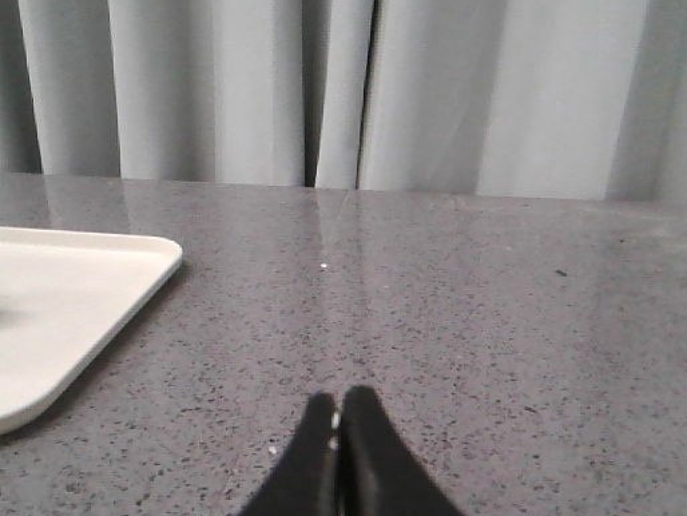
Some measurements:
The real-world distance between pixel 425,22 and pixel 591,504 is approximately 454 mm.
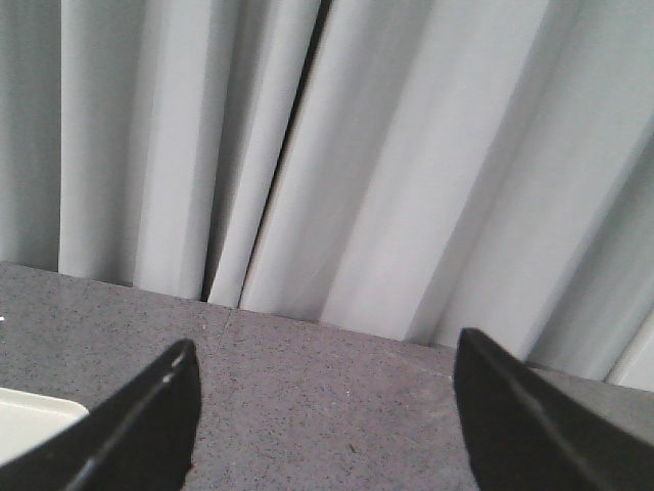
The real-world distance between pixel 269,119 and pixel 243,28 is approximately 96 mm.
